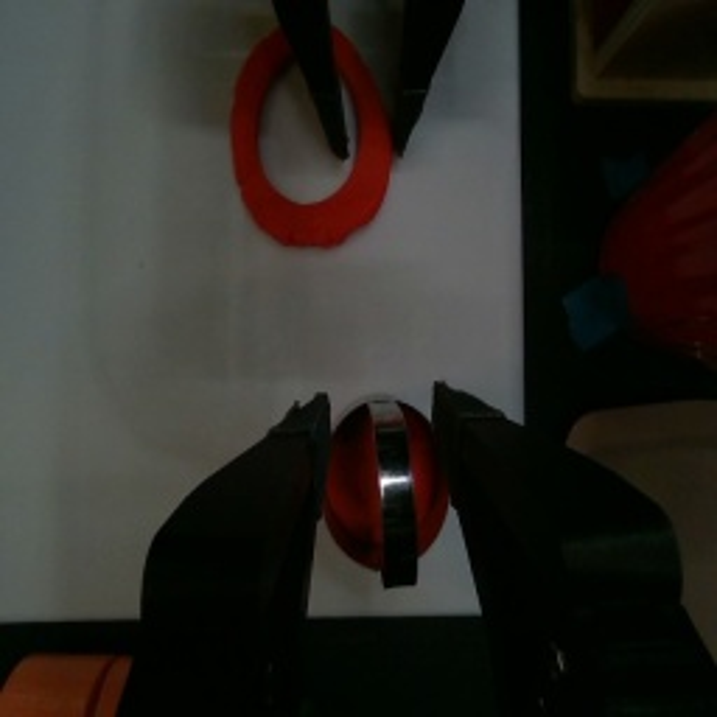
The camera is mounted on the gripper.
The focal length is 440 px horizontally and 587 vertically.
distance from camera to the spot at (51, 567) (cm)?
20.3 centimeters
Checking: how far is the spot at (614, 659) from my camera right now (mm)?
65 millimeters
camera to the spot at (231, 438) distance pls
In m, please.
0.208 meters
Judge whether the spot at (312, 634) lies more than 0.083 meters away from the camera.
yep
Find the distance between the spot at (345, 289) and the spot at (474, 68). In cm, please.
10.8 centimeters
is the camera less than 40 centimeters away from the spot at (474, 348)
yep
